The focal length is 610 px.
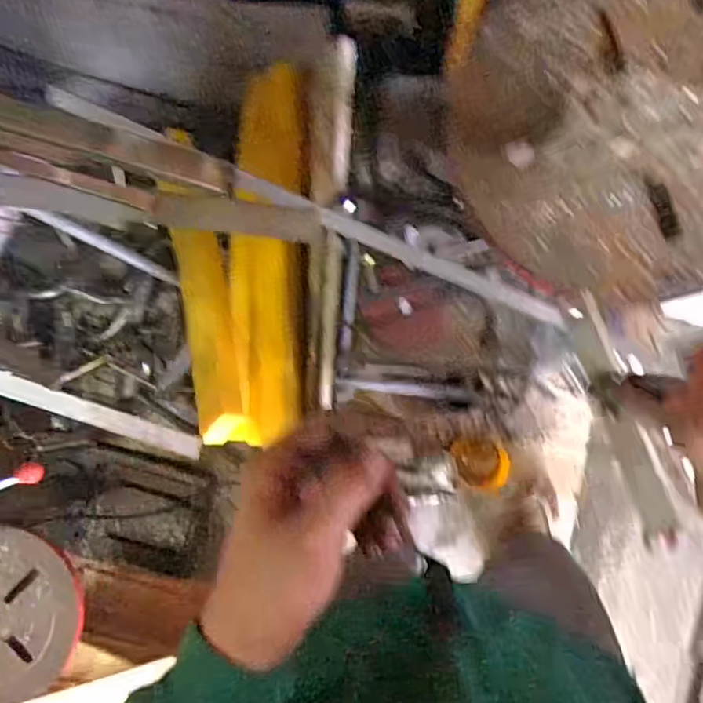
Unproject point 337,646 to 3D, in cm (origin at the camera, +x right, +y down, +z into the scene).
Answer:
(-0.8, 17.6, 36.5)

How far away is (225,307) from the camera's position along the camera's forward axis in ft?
3.275

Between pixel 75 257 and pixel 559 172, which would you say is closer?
pixel 559 172

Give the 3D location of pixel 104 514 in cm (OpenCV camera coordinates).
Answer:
(-53.9, 35.6, 133.9)

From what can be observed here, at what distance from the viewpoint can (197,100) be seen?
51.47 inches

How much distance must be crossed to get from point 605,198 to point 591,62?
10.2cm

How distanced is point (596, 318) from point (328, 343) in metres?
0.593

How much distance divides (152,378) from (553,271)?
3.704ft

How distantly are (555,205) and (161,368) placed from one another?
1137 millimetres

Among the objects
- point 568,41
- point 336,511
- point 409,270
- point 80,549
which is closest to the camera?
point 336,511

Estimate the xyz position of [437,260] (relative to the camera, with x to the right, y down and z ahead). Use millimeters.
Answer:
(115, -121, 822)

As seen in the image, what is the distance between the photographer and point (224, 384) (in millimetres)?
997

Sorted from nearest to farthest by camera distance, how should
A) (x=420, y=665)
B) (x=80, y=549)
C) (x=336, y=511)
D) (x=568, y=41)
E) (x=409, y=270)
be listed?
(x=336, y=511)
(x=420, y=665)
(x=568, y=41)
(x=409, y=270)
(x=80, y=549)

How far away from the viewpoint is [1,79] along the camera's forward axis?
131.9 centimetres

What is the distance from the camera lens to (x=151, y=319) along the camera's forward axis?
4.447 ft

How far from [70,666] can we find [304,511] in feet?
2.687

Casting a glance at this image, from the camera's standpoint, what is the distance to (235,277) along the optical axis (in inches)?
39.71

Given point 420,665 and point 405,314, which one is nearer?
point 420,665

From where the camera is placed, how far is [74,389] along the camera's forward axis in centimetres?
136.8

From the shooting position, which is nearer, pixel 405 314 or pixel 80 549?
pixel 405 314

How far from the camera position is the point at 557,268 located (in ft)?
1.379

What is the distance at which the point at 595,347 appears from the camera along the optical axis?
1.389 ft

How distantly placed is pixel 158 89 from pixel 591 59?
1088mm
